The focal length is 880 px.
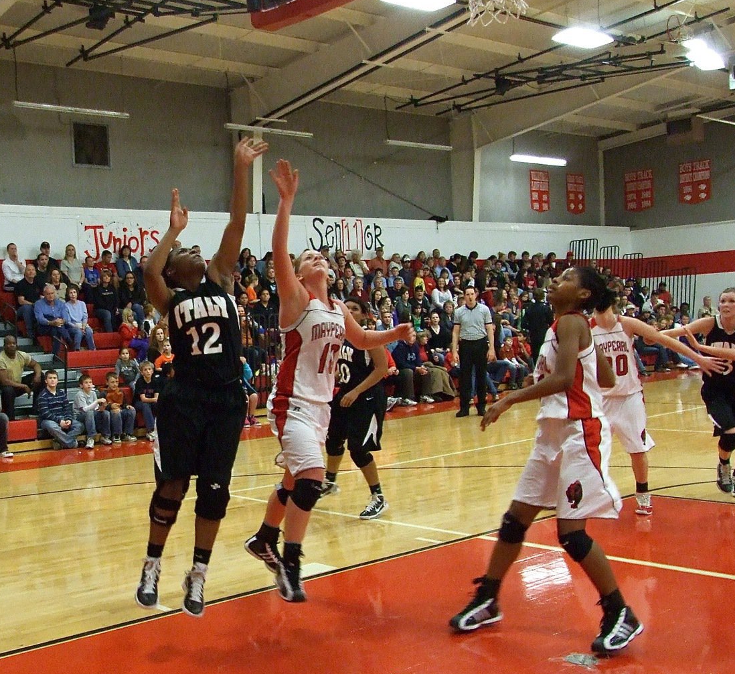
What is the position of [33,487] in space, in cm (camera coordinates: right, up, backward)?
(-346, -156, -908)

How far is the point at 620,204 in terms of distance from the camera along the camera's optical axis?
3095 cm

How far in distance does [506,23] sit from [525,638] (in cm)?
1706

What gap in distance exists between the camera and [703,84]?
81.3 feet

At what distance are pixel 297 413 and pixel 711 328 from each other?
3.94 meters

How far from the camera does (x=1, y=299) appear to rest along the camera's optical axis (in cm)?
1608

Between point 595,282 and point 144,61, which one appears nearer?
point 595,282

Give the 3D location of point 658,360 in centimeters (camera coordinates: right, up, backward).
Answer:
(710, -58, -2135)

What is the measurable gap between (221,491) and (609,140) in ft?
95.0

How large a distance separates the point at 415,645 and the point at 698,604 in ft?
4.99

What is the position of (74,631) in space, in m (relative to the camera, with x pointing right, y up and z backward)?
(-1.48, -1.49, -4.43)

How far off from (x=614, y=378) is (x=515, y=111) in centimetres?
2140

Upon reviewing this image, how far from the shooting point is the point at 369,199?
80.1ft

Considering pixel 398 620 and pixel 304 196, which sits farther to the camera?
pixel 304 196

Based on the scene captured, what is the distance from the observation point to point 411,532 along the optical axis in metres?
6.32

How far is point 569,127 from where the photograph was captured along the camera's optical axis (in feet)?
96.0

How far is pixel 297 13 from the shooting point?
7.11 m

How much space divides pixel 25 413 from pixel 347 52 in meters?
10.2

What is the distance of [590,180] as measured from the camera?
3083 cm

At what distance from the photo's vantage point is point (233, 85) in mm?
21720

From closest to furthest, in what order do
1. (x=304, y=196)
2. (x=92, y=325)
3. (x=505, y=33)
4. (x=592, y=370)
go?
(x=592, y=370) → (x=92, y=325) → (x=505, y=33) → (x=304, y=196)

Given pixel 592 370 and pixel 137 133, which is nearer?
pixel 592 370

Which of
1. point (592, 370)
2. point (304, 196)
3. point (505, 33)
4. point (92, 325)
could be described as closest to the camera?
point (592, 370)
